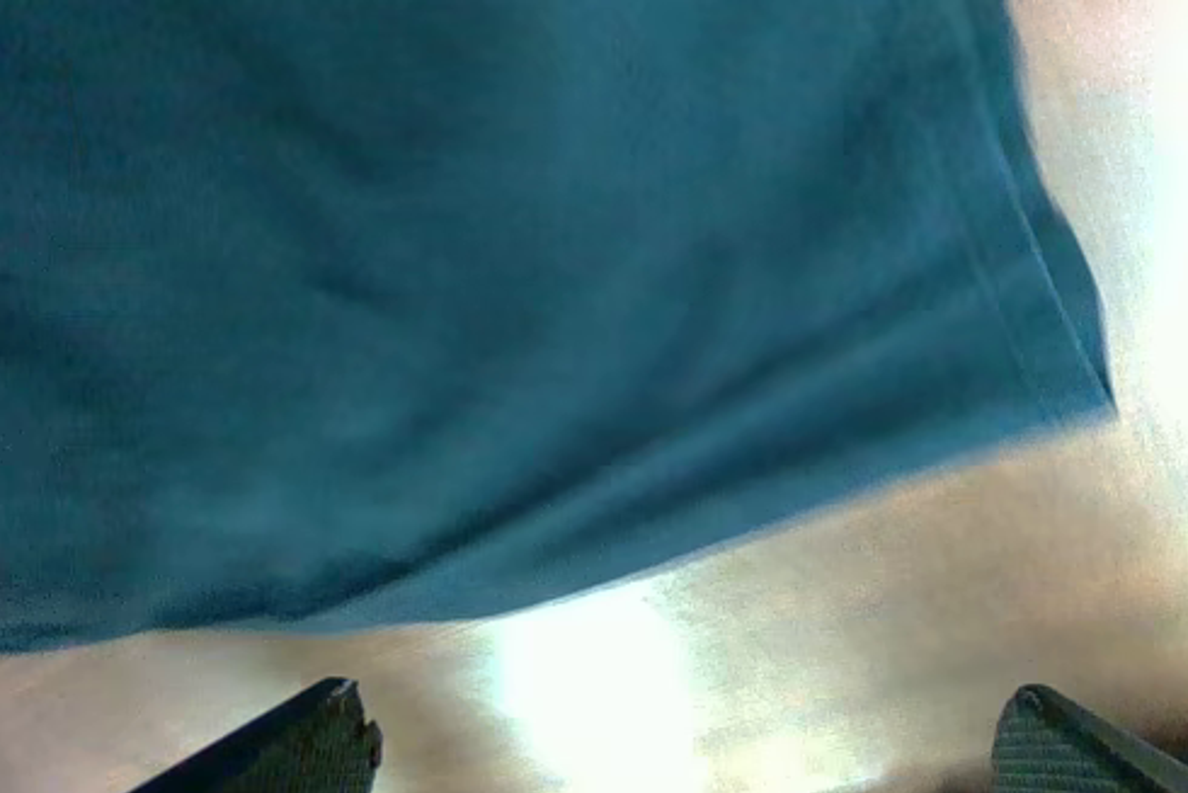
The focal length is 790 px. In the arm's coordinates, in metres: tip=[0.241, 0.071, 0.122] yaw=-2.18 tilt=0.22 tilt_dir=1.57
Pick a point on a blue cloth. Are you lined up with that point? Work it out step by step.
Blue cloth: at (442, 299)
Spot straight below the gripper: (776, 309)
Error right in the image ~ -0.093 m
Error up in the image ~ -0.005 m
Image right, in the arm's axes = (cos(yaw), sin(yaw)) = (cos(-2.18), sin(-2.18)) = (-0.572, -0.820)
Image up, in the arm's axes = (-sin(yaw), cos(yaw)) = (0.820, -0.572)
Move = error right * image right + error up * image up = -0.093 * (-0.572, -0.820) + (-0.005) * (0.820, -0.572) = (0.049, 0.079) m
Target = tip + move = (0.241, 0.071) + (0.049, 0.079) = (0.290, 0.150) m
Distance to move = sqrt(0.049**2 + 0.079**2) = 0.093 m
Lined up (within 0.02 m)? 0.093 >= 0.02, so no
